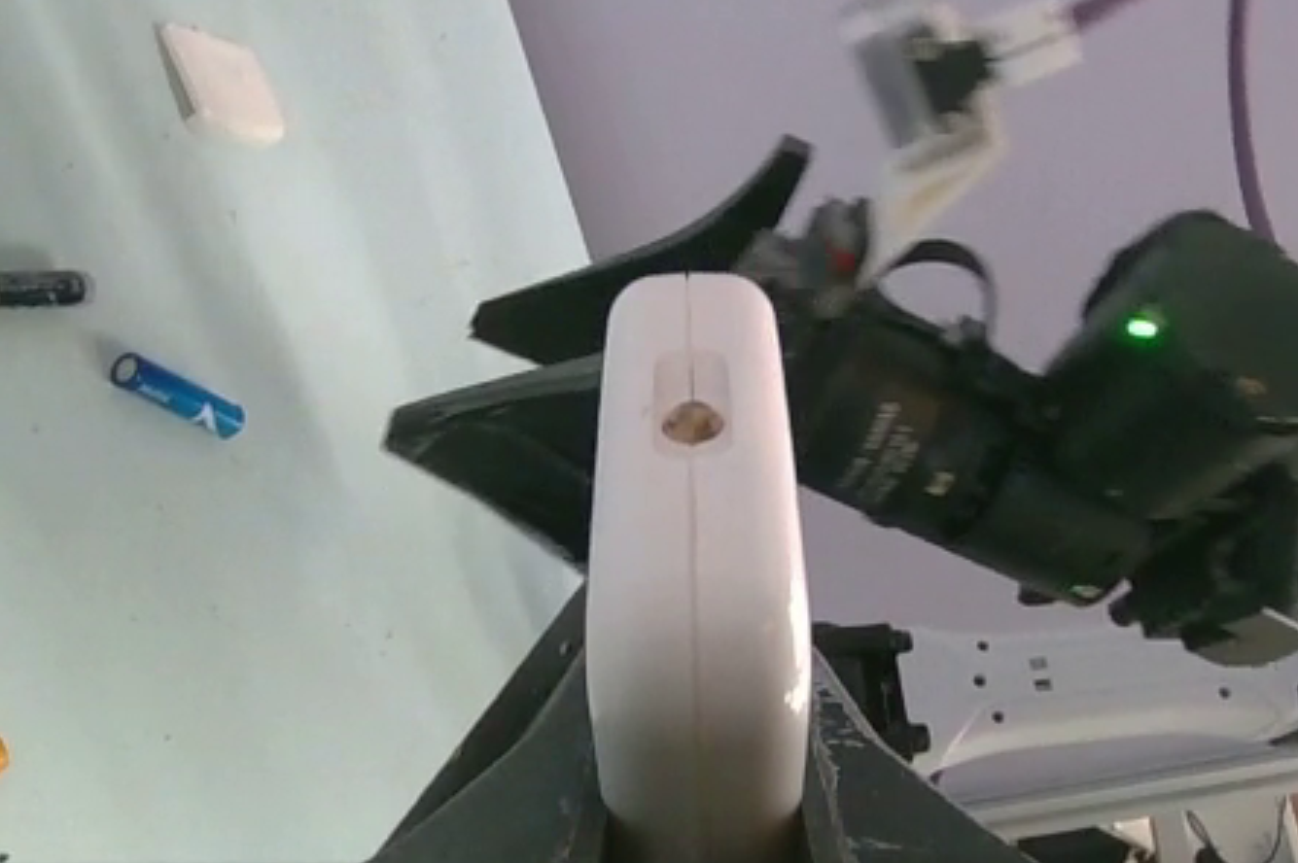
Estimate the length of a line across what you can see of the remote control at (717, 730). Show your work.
Physical span ≈ 1.7 cm
Edges: (593, 730), (806, 730)
Apparent span = 806 − 593 = 213 px
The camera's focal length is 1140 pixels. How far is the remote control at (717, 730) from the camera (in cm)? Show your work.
Distance = focal length × physical span ÷ apparent span = 1140 × 1.7 ÷ 213 = 9.1 cm
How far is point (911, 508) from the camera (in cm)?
31.7
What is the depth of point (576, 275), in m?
0.375
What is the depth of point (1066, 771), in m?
0.844
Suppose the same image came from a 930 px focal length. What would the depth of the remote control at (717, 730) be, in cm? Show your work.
Distance = focal length × physical span ÷ apparent span = 930 × 1.7 ÷ 213 = 7.4 cm
